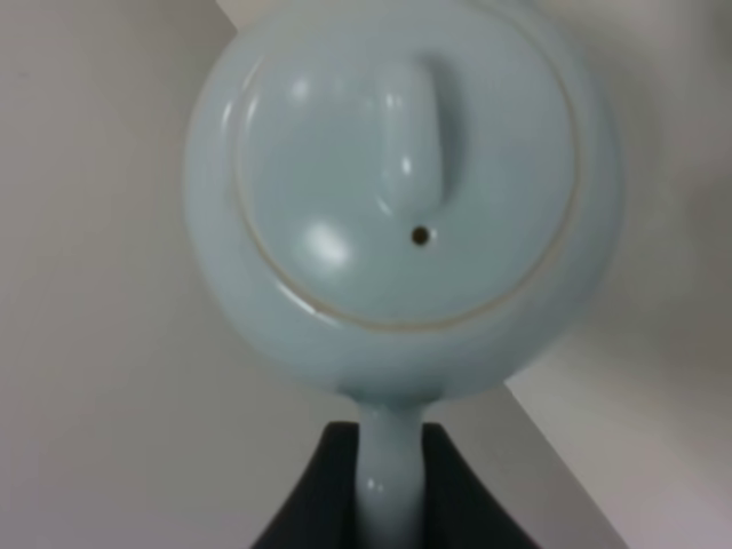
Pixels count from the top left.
From the lens, the handle at (386, 480) is about 0.10 m away.
As far as I can tell, the spot at (671, 98) is 0.17 m from the camera.
Between the spot at (578, 21) and the spot at (598, 476), the one lying at greater depth is the spot at (598, 476).
The spot at (165, 133) has a depth from the camera of 0.35 m.
Comparing how far the spot at (148, 413) and the spot at (428, 482) are from the camera, the farther is the spot at (148, 413).
The camera depth at the spot at (145, 436) is 0.30 m.
